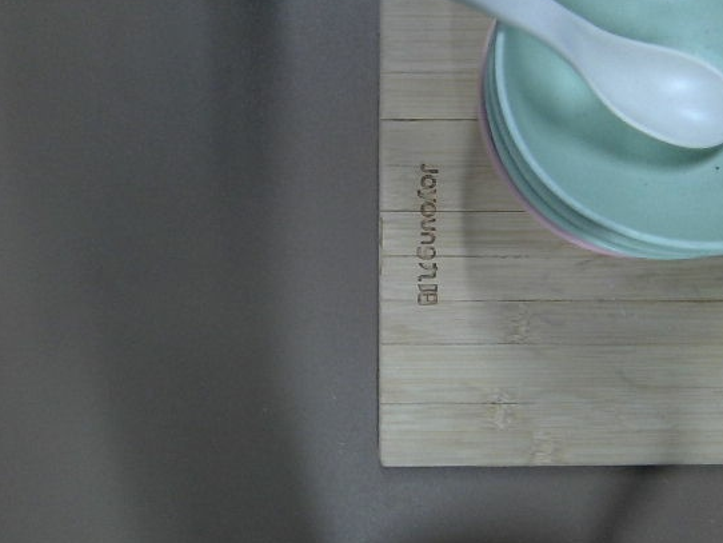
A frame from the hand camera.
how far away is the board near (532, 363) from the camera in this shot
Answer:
32.0 centimetres
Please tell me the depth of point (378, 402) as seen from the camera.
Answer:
32.7 centimetres
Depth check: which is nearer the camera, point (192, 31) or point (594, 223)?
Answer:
point (594, 223)
